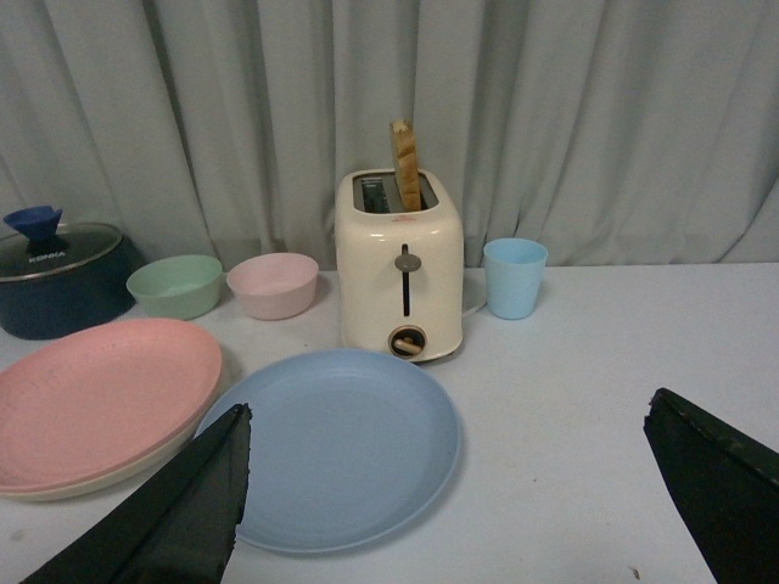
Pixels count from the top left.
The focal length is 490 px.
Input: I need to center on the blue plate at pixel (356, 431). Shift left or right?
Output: Hmm, left.
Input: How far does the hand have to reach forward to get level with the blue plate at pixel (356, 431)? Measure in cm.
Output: Still 24.8 centimeters.
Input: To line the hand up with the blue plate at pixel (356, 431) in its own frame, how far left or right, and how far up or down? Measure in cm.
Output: It's 4.0 centimeters to the left and 25.9 centimeters down in the gripper's frame.
